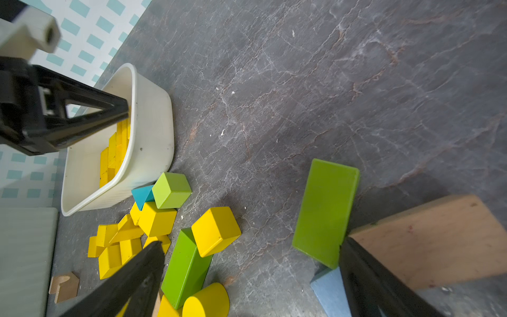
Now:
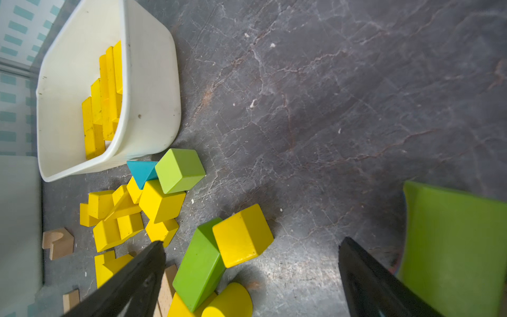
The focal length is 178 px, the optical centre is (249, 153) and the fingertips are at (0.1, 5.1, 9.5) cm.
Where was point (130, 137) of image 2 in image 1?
[133, 165]
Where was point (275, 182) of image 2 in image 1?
[239, 187]
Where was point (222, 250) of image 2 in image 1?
[197, 242]
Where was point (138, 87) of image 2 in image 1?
[141, 129]
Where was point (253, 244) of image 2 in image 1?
[219, 230]
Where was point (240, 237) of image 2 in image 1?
[210, 227]
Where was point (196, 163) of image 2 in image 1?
[183, 182]
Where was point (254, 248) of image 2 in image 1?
[219, 233]
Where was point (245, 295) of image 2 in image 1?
[222, 292]
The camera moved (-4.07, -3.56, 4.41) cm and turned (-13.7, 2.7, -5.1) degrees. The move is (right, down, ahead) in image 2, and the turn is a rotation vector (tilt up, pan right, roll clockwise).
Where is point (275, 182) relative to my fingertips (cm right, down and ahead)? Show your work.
Same point in image 1: (239, 187)
Lens distortion: small
Corrected for the turn = (239, 187) rotated by (13.7, -2.7, 5.1) degrees = (230, 143)
Disparity in x = 230 - 275 = -45 px
Pixels from centre = 230 - 249 = -19 px
Depth = (focal length * move right - pixels from centre * move ahead) / disparity = (178 * (-4.07) - (-19) * 4.41) / (-45) = (-724.46 - (-83.79)) / (-45) = -640.67 / (-45) = 14.2 cm
Right of the camera = (x - centre x) * depth / focal length = (275 - 249) * 14.2 / 178 = 2.1 cm
Down from the camera = (y - centre y) * depth / focal length = (182 - 153) * 14.2 / 178 = 2.3 cm
From the fingertips = (right, down, depth) - fingertips = (2.1, 2.3, 14.2) - (0.1, 5.1, 9.5) = (2.0, -2.8, 4.7) cm
Would closing now pinch that exact spot? no
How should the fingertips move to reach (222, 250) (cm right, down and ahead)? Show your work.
Same point in image 1: (197, 242)
Lens distortion: small
Corrected for the turn = (197, 242) rotated by (13.7, -2.7, 5.1) degrees = (187, 190)
Disparity in y = 190 - 250 = -60 px
Pixels from centre = 190 - 153 = 37 px
Depth = (focal length * move down - pixels from centre * move ahead) / disparity = (178 * (-3.56) - 37 * 4.41) / (-60) = (-633.68 - 163.17) / (-60) = -796.85 / (-60) = 13.3 cm
Right of the camera: about -2.0 cm
Down from the camera: about 6.7 cm
From the fingertips = (right, down, depth) - fingertips = (-2.0, 6.7, 13.3) - (0.1, 5.1, 9.5) = (-2.1, 1.6, 3.8) cm
Would closing now pinch that exact spot? no
